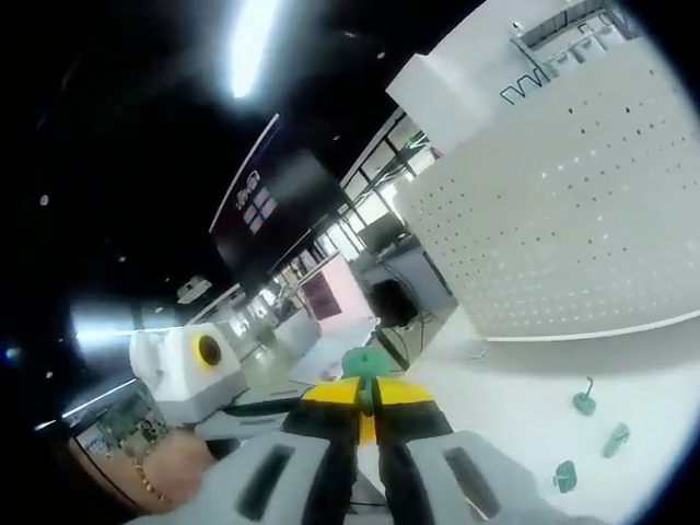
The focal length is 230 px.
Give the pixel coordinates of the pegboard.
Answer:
(569, 219)

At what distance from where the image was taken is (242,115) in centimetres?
176.1

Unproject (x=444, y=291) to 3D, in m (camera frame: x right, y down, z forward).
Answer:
(0.965, 0.280, 2.704)

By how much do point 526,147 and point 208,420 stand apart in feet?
1.284

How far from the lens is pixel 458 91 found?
6.082 feet

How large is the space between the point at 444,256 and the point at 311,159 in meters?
0.383

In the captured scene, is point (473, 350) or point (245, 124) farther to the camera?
point (245, 124)

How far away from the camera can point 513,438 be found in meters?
0.209

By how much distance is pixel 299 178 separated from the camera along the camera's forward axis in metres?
0.541

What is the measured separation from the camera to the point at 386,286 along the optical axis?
8.796 ft

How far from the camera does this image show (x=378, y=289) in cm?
273.8

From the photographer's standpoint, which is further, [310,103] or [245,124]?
[310,103]

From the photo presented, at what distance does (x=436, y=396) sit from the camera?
15.92 inches

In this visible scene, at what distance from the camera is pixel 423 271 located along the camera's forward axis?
268.0 cm

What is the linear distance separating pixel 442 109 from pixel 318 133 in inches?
66.25

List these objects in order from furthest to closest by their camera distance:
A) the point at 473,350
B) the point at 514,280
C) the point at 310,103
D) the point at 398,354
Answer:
the point at 310,103 > the point at 398,354 > the point at 473,350 > the point at 514,280

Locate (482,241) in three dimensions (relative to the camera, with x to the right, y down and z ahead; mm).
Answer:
(185, -43, 330)

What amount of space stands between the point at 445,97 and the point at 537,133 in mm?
2623
